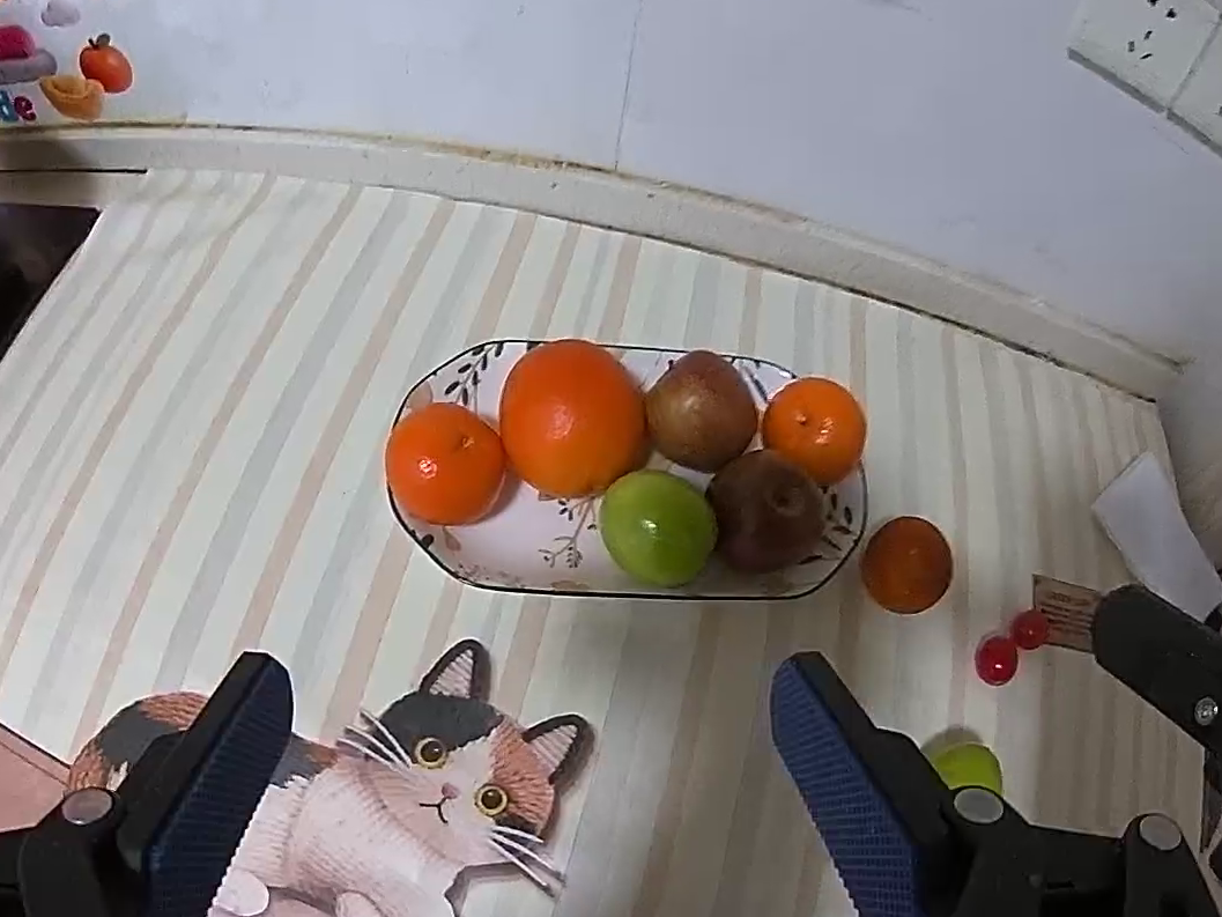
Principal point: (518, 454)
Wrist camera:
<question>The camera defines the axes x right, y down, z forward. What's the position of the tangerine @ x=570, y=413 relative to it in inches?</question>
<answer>(0.8, -1.0, 13.7)</answer>
